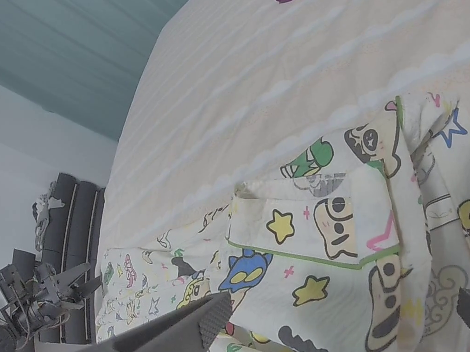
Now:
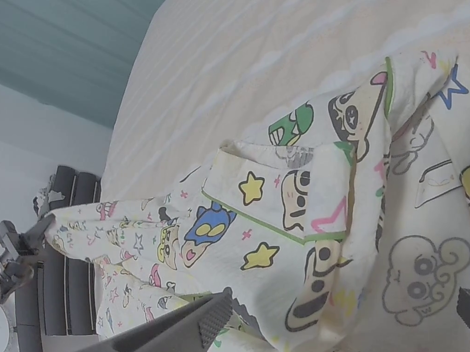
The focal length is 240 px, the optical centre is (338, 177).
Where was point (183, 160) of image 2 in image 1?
[193, 181]
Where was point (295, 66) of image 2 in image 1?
[305, 97]
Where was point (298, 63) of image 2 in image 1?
[308, 95]
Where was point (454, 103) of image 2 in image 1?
[454, 142]
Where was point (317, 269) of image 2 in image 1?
moved
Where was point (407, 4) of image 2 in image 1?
[411, 43]
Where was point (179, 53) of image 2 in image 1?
[188, 73]
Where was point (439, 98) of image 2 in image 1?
[440, 137]
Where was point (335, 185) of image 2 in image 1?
moved
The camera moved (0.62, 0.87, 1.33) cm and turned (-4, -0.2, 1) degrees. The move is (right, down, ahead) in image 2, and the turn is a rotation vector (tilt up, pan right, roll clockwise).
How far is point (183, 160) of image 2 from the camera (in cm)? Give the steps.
In image 1: (193, 181)
Lens distortion: too large to triangulate
Estimated depth ~ 24.5 cm
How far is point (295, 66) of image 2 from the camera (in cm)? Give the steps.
In image 1: (305, 97)
Lens distortion: too large to triangulate
Estimated depth ~ 19.4 cm
